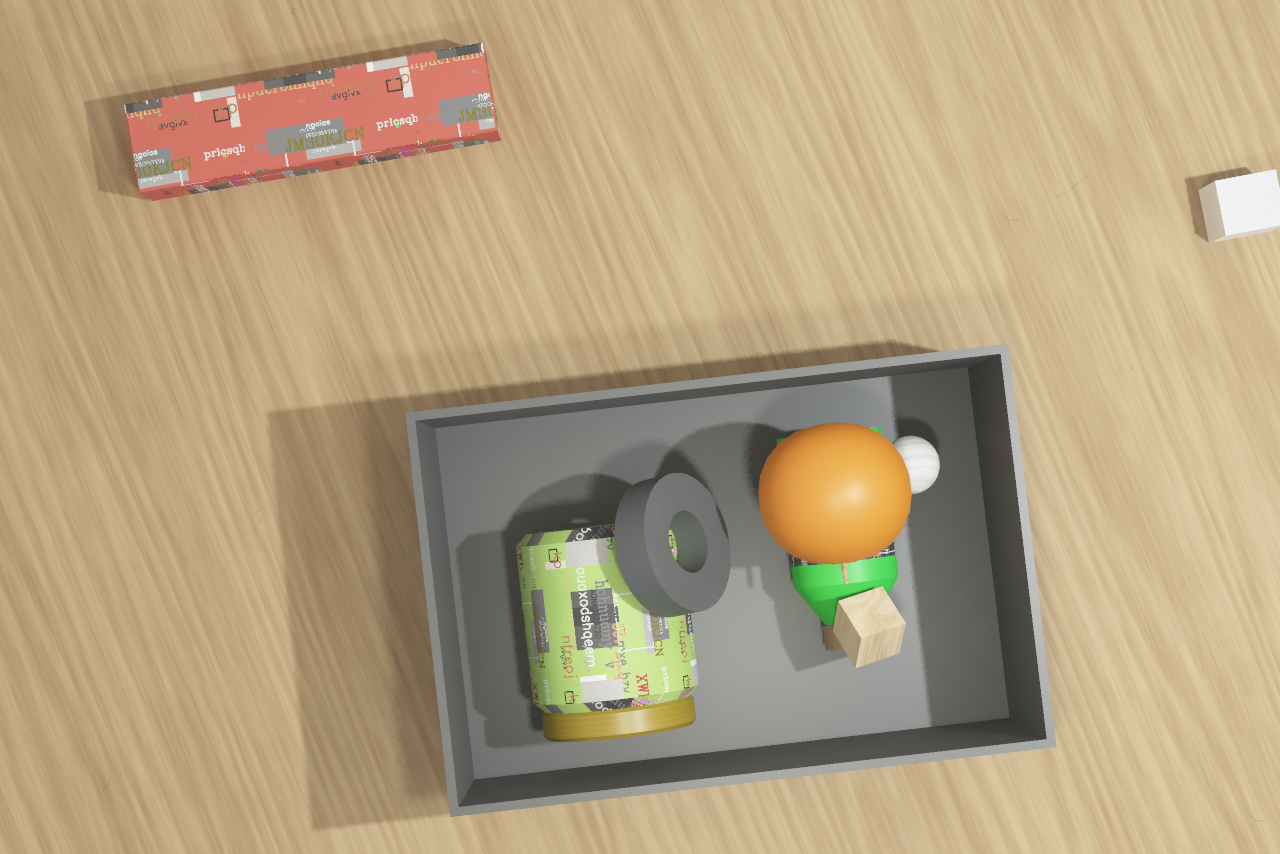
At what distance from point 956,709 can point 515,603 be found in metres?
0.245

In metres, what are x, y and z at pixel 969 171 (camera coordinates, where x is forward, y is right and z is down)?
(1.300, 0.180, -0.140)

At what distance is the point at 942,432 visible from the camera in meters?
1.292

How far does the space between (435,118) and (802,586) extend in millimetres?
315

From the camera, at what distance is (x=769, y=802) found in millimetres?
1288

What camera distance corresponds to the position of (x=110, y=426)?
50.96 inches

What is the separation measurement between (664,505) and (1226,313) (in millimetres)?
340

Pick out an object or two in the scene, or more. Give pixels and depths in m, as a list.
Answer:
- cube (869, 627): 1.212 m

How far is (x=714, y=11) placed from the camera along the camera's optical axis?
1302 millimetres

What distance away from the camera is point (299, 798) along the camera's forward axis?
128.8cm

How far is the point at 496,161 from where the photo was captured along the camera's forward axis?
1.299 metres

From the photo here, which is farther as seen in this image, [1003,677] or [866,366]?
[1003,677]

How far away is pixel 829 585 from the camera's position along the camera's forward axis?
48.65 inches

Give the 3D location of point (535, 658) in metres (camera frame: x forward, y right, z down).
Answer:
(1.225, -0.054, 0.119)

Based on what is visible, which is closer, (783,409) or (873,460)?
(873,460)

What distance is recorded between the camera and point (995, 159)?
1.300 meters

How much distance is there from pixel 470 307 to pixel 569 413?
0.079 meters
